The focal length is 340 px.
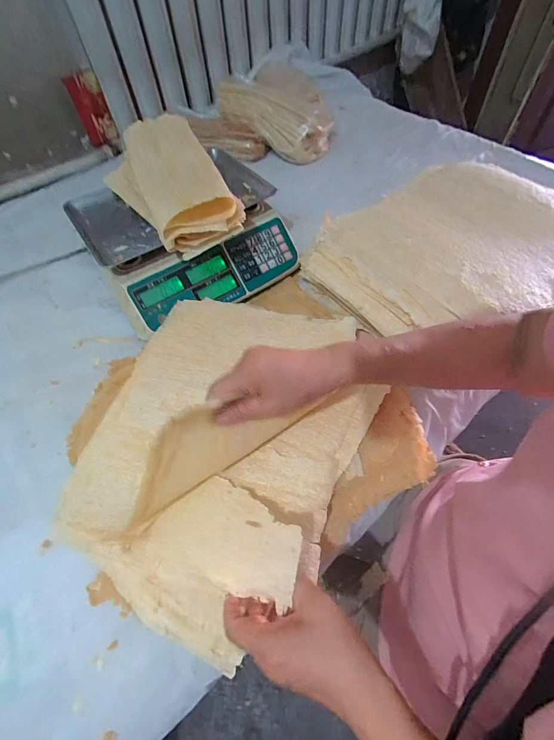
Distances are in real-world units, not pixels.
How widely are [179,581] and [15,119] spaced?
43.83 inches

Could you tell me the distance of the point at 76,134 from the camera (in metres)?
0.923

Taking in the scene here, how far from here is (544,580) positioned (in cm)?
21.4

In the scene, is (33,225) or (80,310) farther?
(33,225)

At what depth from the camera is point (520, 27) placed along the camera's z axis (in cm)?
177.1

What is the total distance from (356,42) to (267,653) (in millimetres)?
1956

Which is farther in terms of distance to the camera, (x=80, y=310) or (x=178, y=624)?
(x=80, y=310)

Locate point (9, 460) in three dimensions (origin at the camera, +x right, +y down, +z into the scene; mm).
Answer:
(-384, 130, 483)

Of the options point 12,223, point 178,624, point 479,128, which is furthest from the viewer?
point 479,128

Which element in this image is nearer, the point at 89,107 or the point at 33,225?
the point at 33,225

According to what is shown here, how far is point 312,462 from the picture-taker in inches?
15.51

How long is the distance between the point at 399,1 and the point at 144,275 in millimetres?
1689

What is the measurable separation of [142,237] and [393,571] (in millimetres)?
633

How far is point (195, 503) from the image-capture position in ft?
1.215

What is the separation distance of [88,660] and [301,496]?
278 millimetres

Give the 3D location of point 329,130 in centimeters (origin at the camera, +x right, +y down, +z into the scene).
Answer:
(14.1, -64.6, 91.1)

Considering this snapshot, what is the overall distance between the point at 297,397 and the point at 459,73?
2.295 m

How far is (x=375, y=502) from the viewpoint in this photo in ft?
1.398

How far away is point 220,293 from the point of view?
591mm

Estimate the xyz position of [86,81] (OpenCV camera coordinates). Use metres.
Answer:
(-0.486, -0.736, 0.862)

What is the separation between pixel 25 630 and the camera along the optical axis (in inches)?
14.69

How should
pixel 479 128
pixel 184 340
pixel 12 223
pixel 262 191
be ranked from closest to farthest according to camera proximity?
pixel 184 340 → pixel 262 191 → pixel 12 223 → pixel 479 128

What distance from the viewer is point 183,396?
1.461ft
